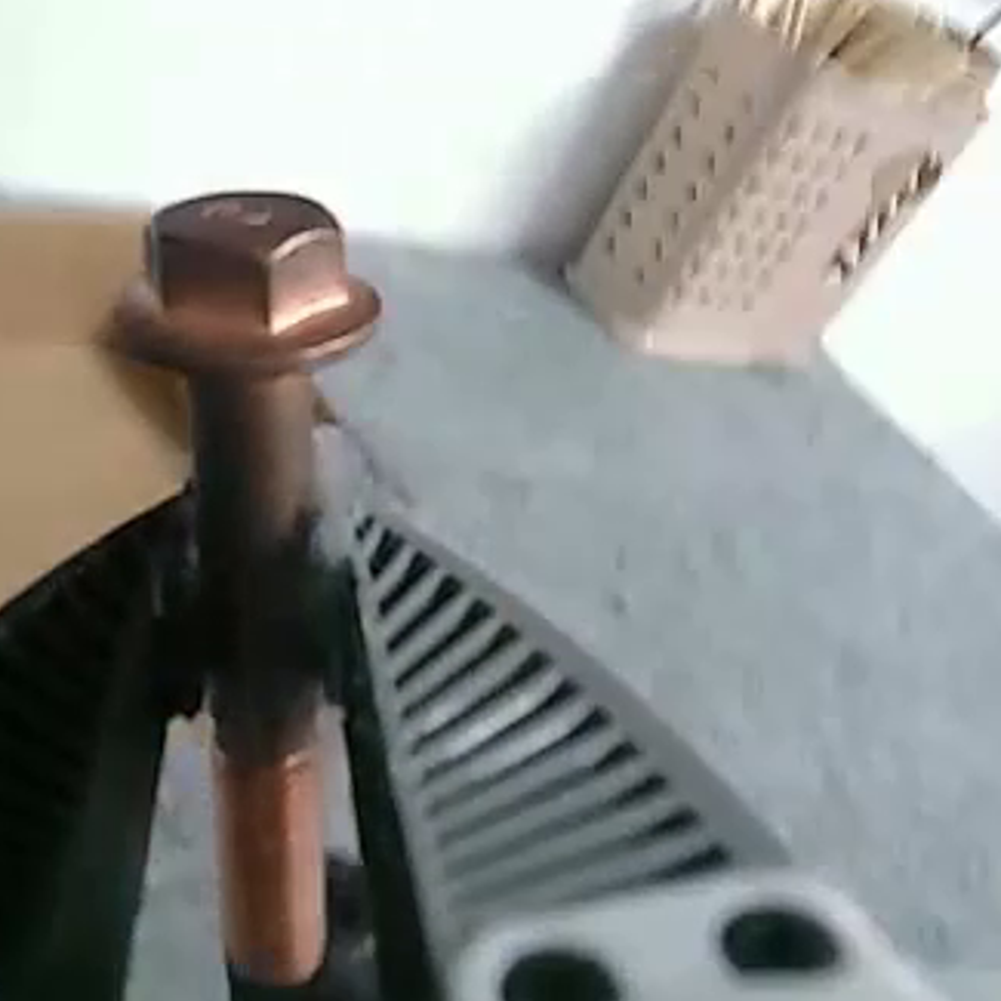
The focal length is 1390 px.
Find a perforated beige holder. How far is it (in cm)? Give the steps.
Location: (780, 170)
Opposite edges: (684, 356), (845, 69)
Size in pixels = sqrt((845 - 684)**2 + (356 - 69)**2) = 329 px
Actual size ~ 16.0 cm
Distance = focal length * actual size / size in pixels = 1390 * 16.0 / 329 = 67.6 cm
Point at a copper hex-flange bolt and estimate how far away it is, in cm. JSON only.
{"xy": [247, 300], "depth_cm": 10.8}
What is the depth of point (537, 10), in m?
0.62
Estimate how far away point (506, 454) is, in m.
0.55
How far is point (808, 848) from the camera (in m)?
0.43
